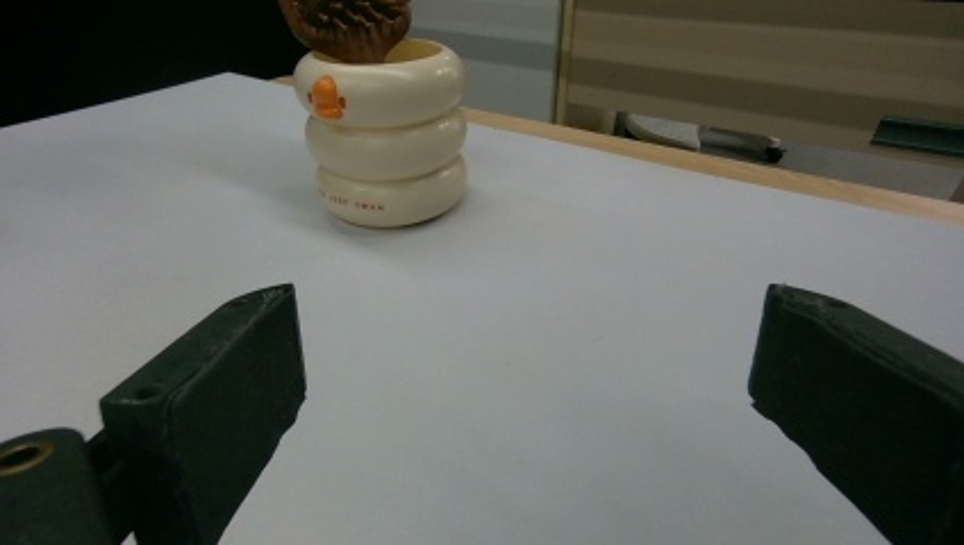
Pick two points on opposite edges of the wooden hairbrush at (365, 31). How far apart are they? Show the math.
Physical size ≈ 6.4 cm
Opposite edges: (294, 31), (405, 31)
Size in pixels = 405 - 294 = 111 px
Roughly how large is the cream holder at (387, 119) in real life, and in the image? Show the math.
Physical size ≈ 9.4 cm
Opposite edges: (377, 64), (399, 226)
Size in pixels = √((399 - 377)² + (226 - 64)²) = 163 px
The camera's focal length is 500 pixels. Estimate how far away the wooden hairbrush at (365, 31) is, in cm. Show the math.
Distance from the camera = focal length · physical size / size in pixels = 500 · 6.4 / 111 = 28.8 cm
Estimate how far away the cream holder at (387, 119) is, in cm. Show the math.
Distance from the camera = focal length · physical size / size in pixels = 500 · 9.4 / 163 = 28.8 cm
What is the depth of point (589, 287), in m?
0.268
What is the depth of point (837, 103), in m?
1.159
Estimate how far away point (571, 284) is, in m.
0.270
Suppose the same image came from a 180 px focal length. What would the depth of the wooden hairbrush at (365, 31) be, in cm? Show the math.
Distance from the camera = focal length · physical size / size in pixels = 180 · 6.4 / 111 = 10.4 cm
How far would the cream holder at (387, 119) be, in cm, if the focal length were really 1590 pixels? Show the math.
Distance from the camera = focal length · physical size / size in pixels = 1590 · 9.4 / 163 = 91.7 cm
